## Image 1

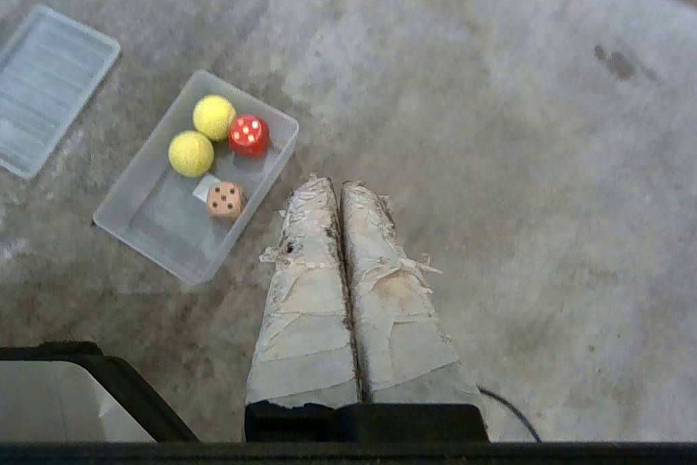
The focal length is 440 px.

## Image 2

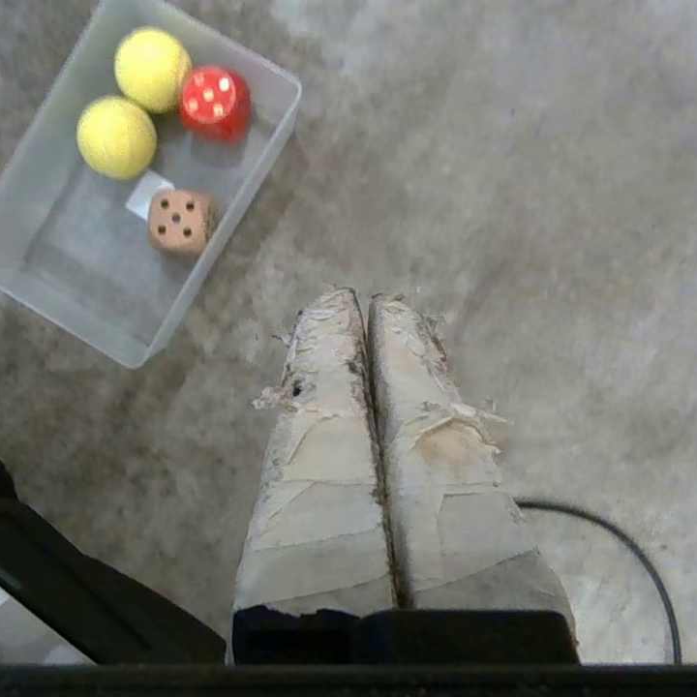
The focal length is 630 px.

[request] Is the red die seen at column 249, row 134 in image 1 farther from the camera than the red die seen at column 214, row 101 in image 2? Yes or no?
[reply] Yes
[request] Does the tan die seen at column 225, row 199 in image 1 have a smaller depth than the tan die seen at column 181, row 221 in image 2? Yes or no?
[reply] No
